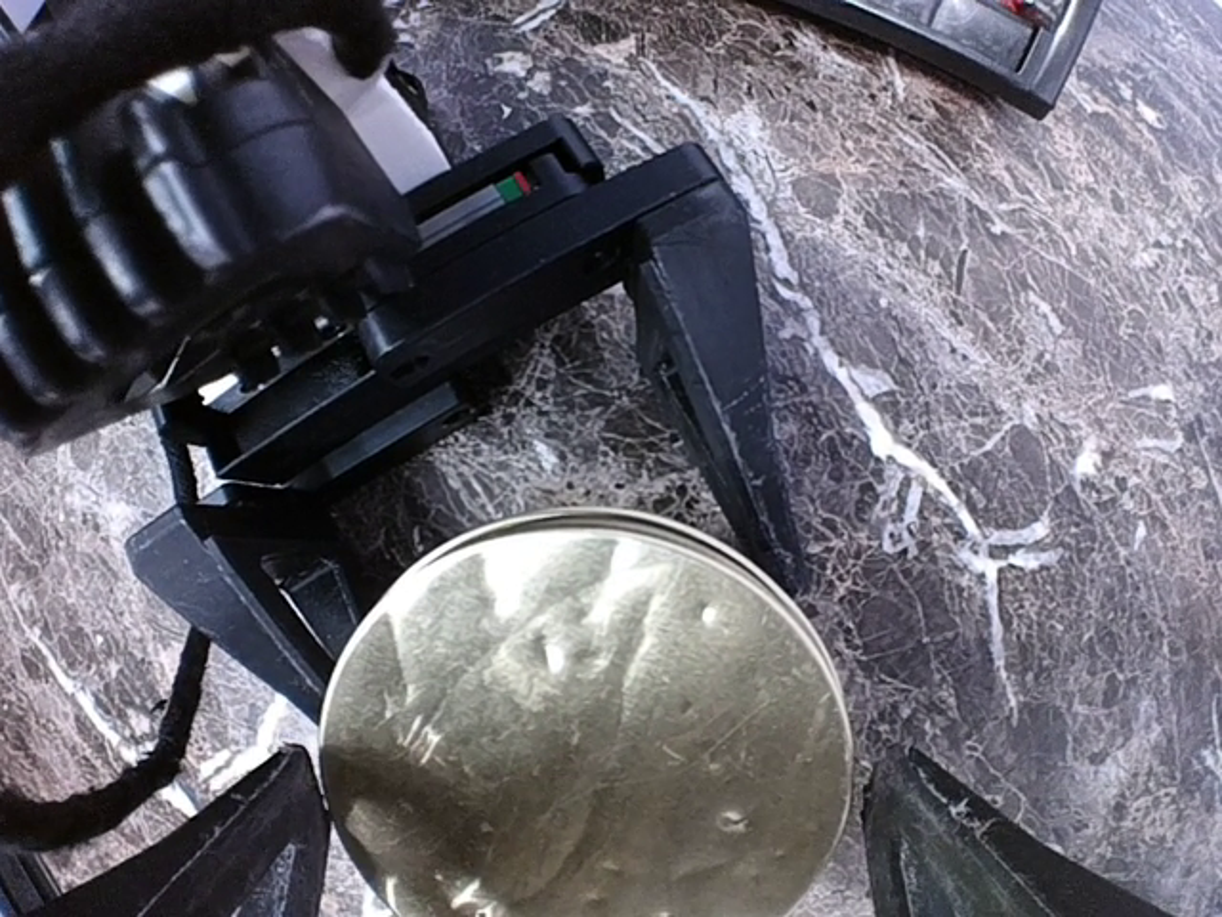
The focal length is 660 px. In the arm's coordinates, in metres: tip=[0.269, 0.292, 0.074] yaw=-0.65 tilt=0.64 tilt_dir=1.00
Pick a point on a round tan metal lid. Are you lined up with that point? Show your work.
Round tan metal lid: at (583, 717)
Spot straight below the gripper: (595, 791)
Offset right in the picture ~ -0.001 m
Offset up in the picture ~ 0.014 m
Picture right, in the arm's axes = (cos(yaw), sin(yaw)) = (cos(-0.65), sin(-0.65)) = (0.796, -0.605)
Picture up, in the arm's axes = (-sin(yaw), cos(yaw)) = (0.605, 0.796)
Move = offset right * picture right + offset up * picture up = -0.001 * (0.796, -0.605) + 0.014 * (0.605, 0.796) = (0.008, 0.012) m
Goal = tip + move = (0.269, 0.292) + (0.008, 0.012) = (0.277, 0.304) m
Distance to move = sqrt(0.008**2 + 0.012**2) = 0.014 m
Lined up (within 0.02 m)? 0.014 < 0.02, so yes
